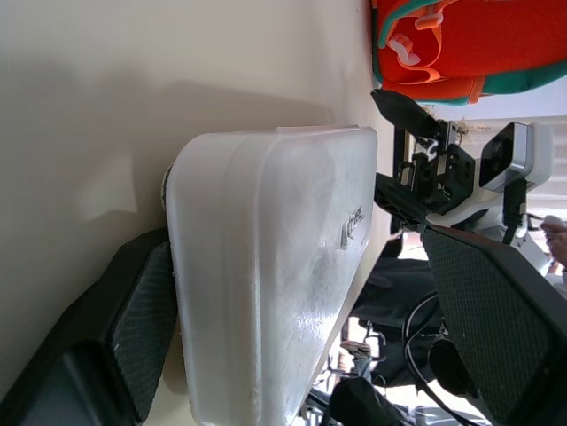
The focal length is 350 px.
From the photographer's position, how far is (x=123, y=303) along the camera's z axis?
0.197 ft

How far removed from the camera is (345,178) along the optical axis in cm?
13.6

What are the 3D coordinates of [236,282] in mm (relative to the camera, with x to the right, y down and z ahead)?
(-10, 14, 72)

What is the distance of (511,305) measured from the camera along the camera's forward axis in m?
0.063

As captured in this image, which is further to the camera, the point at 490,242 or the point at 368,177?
the point at 368,177

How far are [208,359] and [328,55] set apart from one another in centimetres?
19.3

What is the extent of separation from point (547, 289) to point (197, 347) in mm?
72

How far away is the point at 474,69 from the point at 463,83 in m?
0.017

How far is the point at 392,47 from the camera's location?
0.319 m

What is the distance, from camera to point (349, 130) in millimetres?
145

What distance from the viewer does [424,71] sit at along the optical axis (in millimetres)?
332

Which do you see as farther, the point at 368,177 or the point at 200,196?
the point at 368,177

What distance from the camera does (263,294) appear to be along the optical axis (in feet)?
0.241

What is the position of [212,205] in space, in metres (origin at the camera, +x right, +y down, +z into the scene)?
(-0.014, -0.002, 0.069)

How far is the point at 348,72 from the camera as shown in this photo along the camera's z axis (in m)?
0.257

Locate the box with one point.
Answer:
(267, 267)

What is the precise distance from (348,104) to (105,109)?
22.1 cm
